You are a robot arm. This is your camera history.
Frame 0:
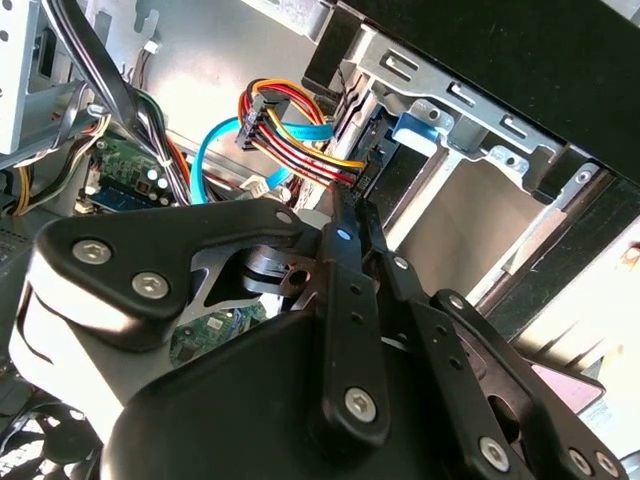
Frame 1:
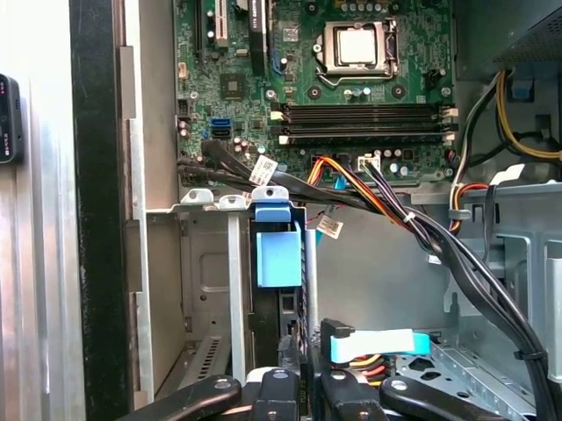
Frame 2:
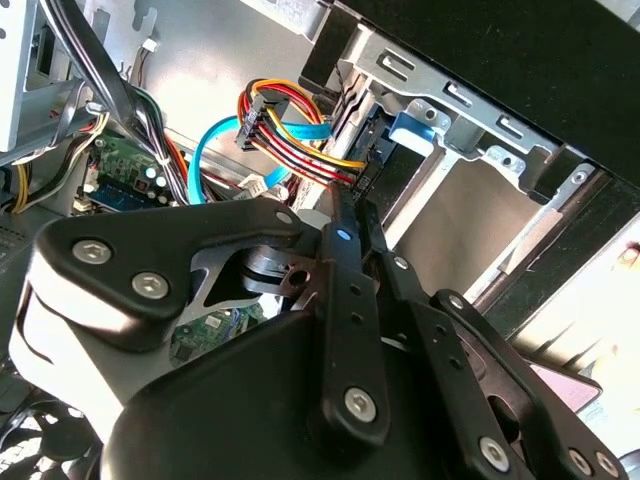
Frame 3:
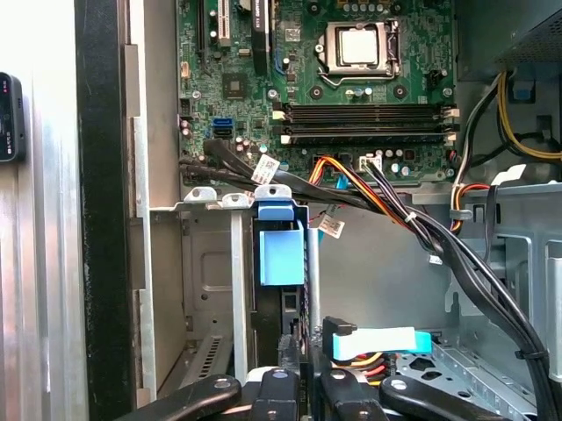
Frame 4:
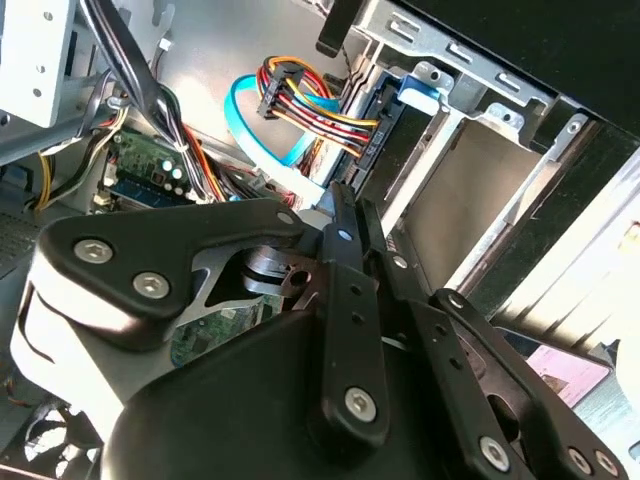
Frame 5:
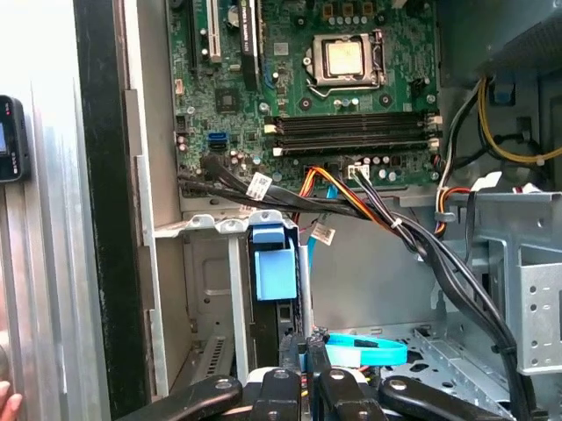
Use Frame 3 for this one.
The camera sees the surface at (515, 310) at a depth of 8.2 inches.
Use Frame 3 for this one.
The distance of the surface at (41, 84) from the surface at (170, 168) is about 6.3 inches.
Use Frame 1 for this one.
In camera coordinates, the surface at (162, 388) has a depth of 8.6 inches.
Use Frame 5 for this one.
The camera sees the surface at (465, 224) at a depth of 10.6 inches.
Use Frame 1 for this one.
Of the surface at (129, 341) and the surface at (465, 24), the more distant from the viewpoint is the surface at (465, 24).
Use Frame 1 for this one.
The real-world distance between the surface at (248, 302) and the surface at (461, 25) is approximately 12.2 inches.
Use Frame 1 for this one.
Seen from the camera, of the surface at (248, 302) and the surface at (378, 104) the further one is the surface at (378, 104).
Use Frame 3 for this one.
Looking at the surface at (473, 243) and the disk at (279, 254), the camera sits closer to the disk at (279, 254).
